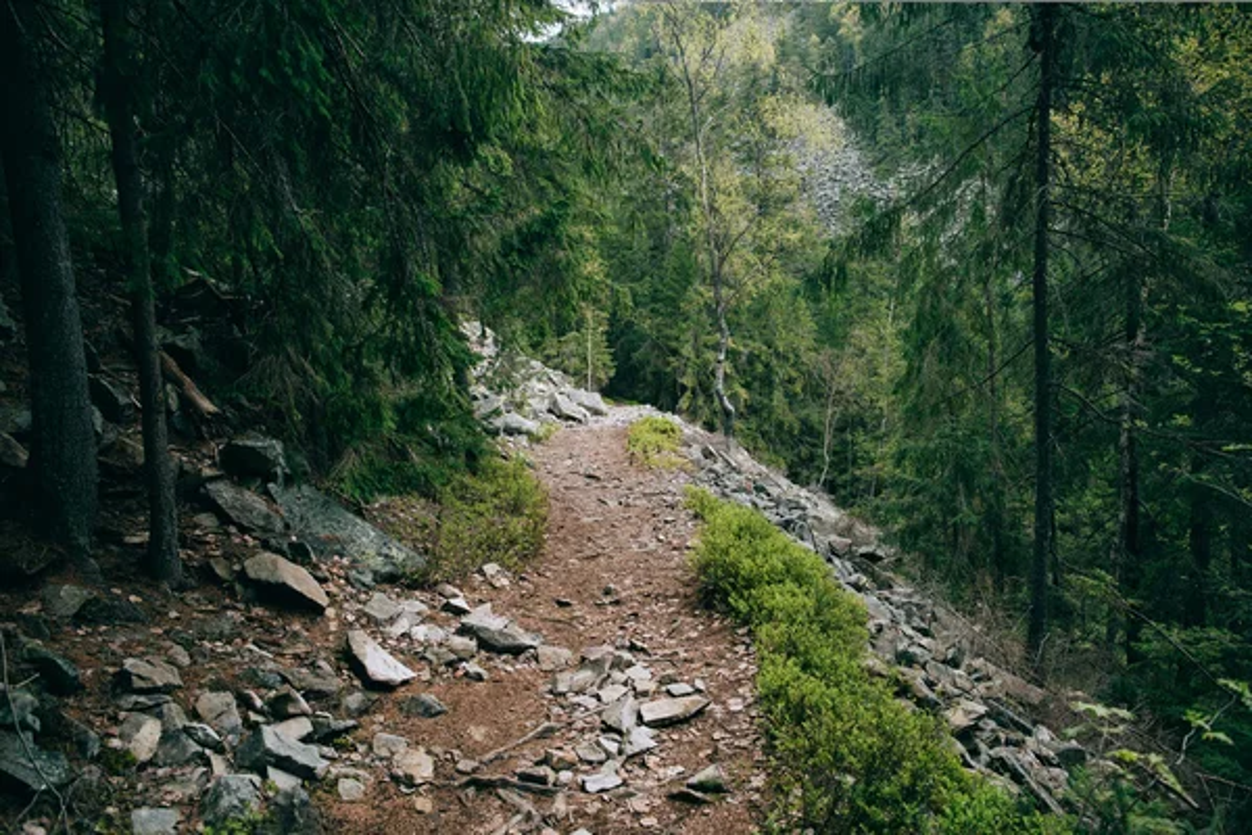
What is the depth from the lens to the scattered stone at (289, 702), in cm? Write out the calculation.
Edges: (265, 704), (308, 704)
True size across the view ≈ 29.5 cm
Apparent size = 308 − 265 = 43 px
Focal length ≈ 690 px
Distance = focal length × true size / apparent size = 690 × 29.5 / 43 = 473.4 cm
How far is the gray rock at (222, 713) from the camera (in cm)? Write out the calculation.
Edges: (196, 713), (240, 713)
True size across the view ≈ 27.6 cm
Apparent size = 240 − 196 = 44 px
Distance = focal length × true size / apparent size = 690 × 27.6 / 44 = 432.8 cm
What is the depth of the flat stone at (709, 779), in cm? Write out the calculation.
Edges: (685, 784), (727, 784)
True size across the view ≈ 28.4 cm
Apparent size = 727 − 685 = 42 px
Distance = focal length × true size / apparent size = 690 × 28.4 / 42 = 466.6 cm
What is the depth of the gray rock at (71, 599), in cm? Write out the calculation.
Edges: (41, 594), (93, 598)
True size across the view ≈ 33.9 cm
Apparent size = √((93 − 41)² + (598 − 594)²) = 52 px
Distance = focal length × true size / apparent size = 690 × 33.9 / 52 = 449.8 cm
